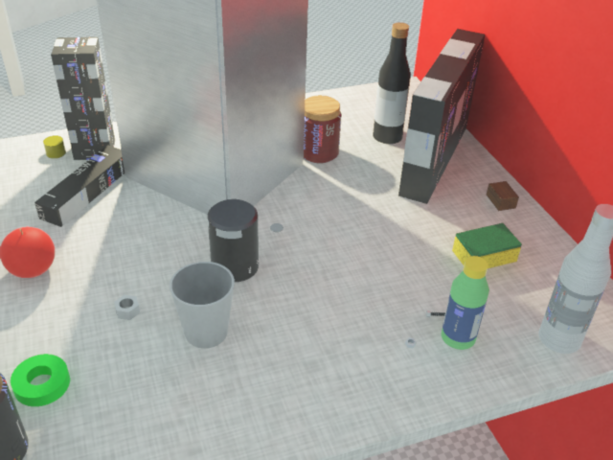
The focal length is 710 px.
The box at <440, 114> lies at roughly 114.0 cm from the camera.
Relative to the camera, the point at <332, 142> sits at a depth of 131.5 cm.
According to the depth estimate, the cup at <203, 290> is 100.7 cm from the camera.
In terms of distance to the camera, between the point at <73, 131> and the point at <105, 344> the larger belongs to the point at <73, 131>.
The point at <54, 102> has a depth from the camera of 265.2 cm.
